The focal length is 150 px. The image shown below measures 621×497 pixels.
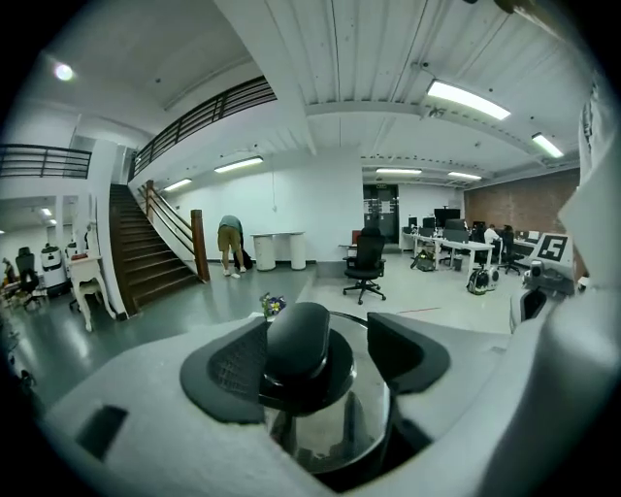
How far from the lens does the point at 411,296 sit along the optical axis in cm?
200.9

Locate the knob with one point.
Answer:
(297, 340)

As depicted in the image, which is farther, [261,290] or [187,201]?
[187,201]

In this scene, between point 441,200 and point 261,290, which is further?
point 441,200

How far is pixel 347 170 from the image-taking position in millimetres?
2853

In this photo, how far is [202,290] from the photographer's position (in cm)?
185.2

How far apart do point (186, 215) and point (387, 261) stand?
6.215 metres

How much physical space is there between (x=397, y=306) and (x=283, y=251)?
2.509 meters

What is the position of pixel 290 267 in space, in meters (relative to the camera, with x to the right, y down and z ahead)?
(-0.526, 0.462, 3.085)

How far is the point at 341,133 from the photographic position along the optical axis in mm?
2300

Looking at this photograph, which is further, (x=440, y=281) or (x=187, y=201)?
(x=187, y=201)

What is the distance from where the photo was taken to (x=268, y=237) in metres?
2.848

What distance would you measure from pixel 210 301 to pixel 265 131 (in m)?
2.678

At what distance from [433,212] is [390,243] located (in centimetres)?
217.0

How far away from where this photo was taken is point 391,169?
9.813 ft

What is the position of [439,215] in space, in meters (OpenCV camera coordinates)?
(4.514, -1.128, 4.355)

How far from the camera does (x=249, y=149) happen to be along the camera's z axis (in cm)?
260.1

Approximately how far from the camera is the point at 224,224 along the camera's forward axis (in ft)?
8.629
